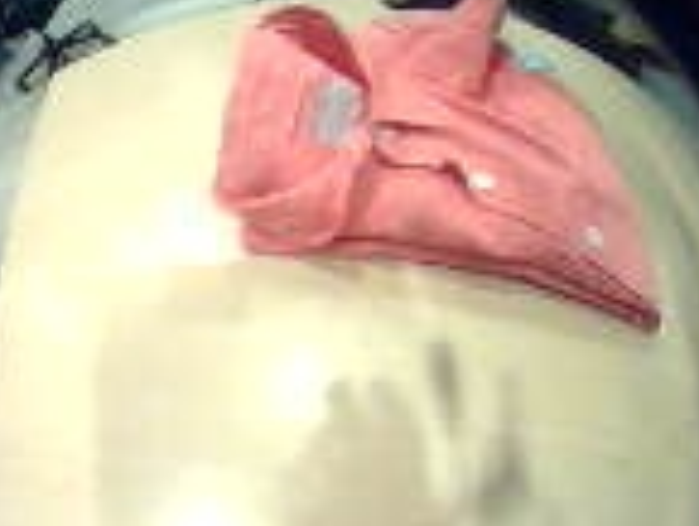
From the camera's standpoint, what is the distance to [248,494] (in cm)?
17.6

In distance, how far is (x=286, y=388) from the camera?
211 millimetres

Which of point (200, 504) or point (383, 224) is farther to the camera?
point (383, 224)

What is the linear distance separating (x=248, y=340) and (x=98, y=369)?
0.369 ft

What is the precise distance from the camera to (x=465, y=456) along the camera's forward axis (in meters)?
0.203

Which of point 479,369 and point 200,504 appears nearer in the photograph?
point 200,504

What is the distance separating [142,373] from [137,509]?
0.095 meters

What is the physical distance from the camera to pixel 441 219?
0.758 ft

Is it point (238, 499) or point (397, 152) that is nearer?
point (238, 499)

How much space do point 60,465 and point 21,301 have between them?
0.534 ft

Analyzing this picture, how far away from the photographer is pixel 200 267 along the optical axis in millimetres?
251

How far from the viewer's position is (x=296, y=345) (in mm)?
226

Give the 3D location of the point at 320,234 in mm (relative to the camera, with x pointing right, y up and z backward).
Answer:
(-17, 17, -237)

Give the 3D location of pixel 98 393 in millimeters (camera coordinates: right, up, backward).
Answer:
(-168, -79, -199)

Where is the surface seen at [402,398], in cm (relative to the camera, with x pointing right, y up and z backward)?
(3.4, -7.3, -21.5)

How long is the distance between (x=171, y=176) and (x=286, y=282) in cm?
14.3

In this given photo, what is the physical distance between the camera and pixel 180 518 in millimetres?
162

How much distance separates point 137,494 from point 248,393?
10.0 cm

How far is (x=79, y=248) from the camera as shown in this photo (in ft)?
0.863

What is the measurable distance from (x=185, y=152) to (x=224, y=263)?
124 mm

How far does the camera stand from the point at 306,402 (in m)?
0.208
